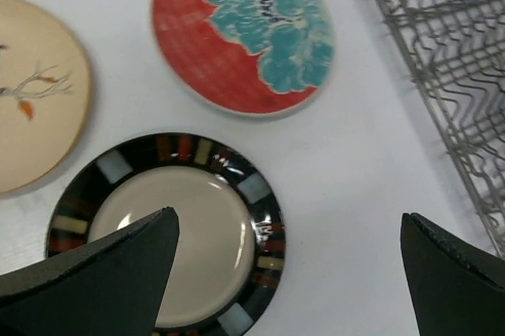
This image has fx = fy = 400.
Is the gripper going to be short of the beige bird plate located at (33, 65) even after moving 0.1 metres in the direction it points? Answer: Yep
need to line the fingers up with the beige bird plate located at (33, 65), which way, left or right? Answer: Left
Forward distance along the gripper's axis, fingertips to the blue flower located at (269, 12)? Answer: Approx. 0.380 metres
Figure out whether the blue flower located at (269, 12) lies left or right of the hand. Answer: Left
